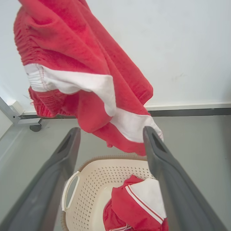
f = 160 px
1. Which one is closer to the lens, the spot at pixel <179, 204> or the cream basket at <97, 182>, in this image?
The spot at pixel <179, 204>.
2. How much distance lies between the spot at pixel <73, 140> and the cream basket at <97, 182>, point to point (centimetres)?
~51.3 centimetres.
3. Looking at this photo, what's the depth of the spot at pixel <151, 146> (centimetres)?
~9.5 centimetres.
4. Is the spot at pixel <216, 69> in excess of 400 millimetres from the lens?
Yep.
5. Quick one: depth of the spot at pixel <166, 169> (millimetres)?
~77 millimetres.
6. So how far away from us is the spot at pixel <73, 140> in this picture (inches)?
~4.0 inches.
